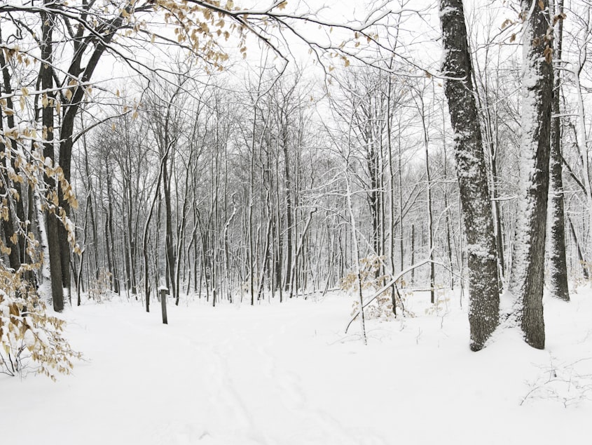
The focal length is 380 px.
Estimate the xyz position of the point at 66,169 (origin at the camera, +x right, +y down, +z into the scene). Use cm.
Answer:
(-612, -141, 1013)

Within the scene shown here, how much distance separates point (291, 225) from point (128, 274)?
12.6 m

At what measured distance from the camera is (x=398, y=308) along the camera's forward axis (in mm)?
10111

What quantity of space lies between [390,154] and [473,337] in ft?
16.6

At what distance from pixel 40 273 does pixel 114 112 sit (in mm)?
8208

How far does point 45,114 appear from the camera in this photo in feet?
31.5

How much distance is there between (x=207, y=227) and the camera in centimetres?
2072

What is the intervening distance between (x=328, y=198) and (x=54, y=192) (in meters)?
20.2

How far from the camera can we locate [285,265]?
2535 cm

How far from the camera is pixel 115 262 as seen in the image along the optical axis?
2531 cm

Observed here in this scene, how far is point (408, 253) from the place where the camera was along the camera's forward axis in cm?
3907

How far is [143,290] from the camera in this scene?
24126 mm

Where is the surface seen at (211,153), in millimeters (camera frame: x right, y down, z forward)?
(-4758, -3870, 21288)

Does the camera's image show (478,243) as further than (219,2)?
Yes

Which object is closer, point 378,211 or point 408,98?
point 408,98

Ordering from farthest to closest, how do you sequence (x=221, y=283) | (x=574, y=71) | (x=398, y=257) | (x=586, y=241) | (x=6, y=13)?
(x=398, y=257) → (x=221, y=283) → (x=586, y=241) → (x=6, y=13) → (x=574, y=71)

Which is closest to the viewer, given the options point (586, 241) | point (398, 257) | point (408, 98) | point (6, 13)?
point (6, 13)

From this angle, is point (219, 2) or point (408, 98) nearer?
point (219, 2)

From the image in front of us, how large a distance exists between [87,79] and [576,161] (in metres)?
17.9

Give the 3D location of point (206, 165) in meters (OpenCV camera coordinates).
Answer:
(-5.45, -3.43, 23.06)

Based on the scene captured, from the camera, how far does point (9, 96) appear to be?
2.65 meters

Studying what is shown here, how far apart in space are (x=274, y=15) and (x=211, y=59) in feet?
3.64

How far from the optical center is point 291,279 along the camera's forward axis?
60.9 feet
